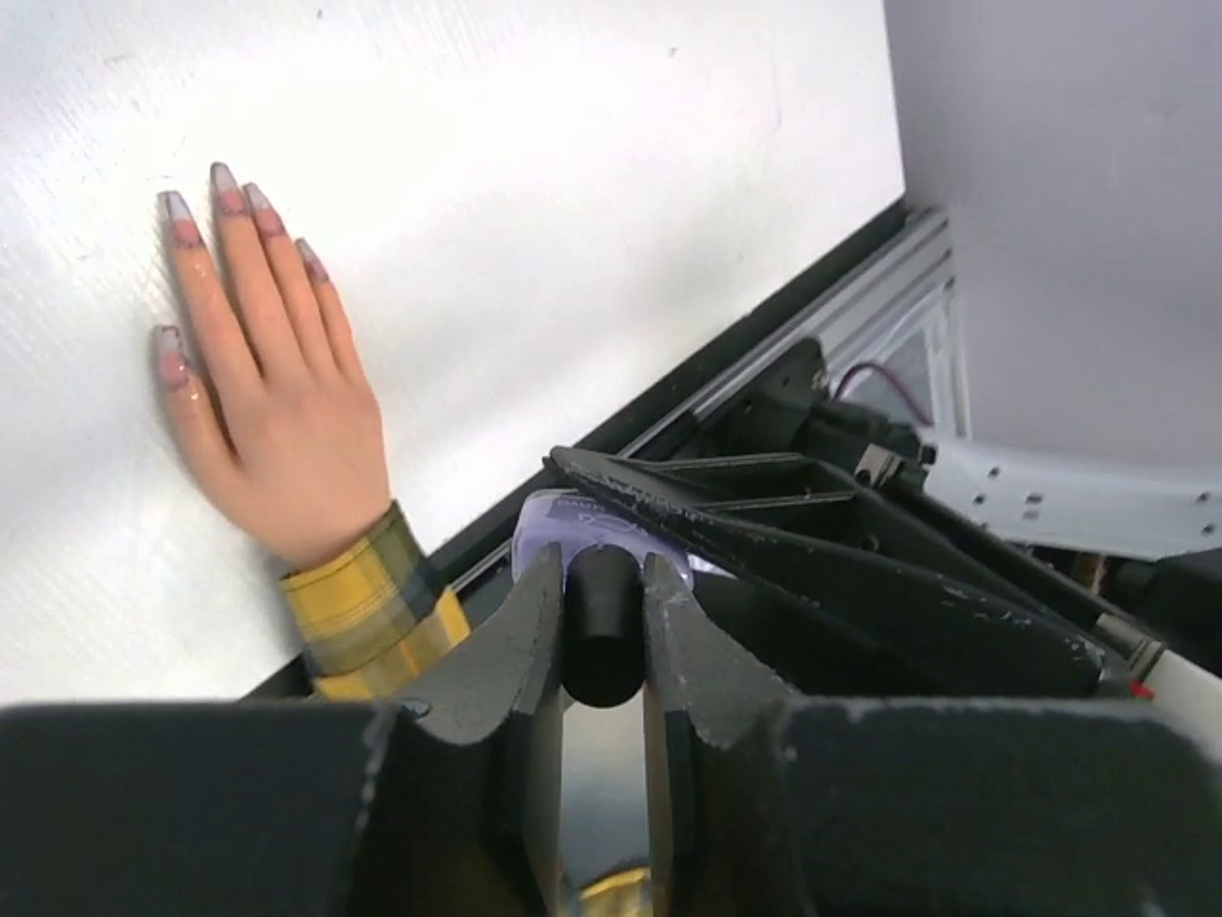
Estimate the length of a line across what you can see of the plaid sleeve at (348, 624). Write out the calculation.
Physical span ≈ 7.4 cm
Endpoints: (302, 655), (432, 571)
Span in pixels = √((432 - 302)² + (655 - 571)²) = 155 px
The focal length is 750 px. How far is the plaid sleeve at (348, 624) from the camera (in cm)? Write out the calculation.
Depth = focal length · physical span / span in pixels = 750 · 7.4 / 155 = 35.8 cm
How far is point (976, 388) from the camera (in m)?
0.782
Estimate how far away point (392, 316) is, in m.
0.382
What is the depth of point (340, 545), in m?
0.360
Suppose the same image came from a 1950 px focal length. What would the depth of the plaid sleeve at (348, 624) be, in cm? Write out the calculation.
Depth = focal length · physical span / span in pixels = 1950 · 7.4 / 155 = 93.1 cm
